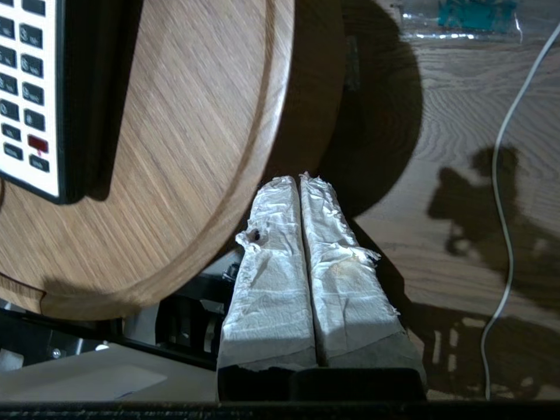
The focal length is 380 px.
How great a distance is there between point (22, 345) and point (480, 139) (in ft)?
2.604

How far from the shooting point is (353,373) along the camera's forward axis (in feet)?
0.211

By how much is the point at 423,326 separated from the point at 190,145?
724mm

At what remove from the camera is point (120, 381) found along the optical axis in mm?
355

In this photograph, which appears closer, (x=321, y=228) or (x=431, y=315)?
(x=321, y=228)

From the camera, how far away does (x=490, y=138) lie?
683 mm

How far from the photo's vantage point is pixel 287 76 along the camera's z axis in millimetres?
191

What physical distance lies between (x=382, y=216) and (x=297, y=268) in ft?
2.335

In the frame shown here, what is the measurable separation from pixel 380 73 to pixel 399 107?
73 millimetres

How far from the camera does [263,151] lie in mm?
204

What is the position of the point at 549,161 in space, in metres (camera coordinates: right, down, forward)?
(0.463, -0.083, 0.663)

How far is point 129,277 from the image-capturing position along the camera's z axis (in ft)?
0.851

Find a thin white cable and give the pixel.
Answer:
(497,192)

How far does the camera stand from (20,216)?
11.19 inches

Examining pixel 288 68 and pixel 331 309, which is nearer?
pixel 331 309

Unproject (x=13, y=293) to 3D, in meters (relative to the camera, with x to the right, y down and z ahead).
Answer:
(-0.218, 0.068, 0.296)

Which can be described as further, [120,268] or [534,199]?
[534,199]

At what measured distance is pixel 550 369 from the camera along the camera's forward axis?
728 mm
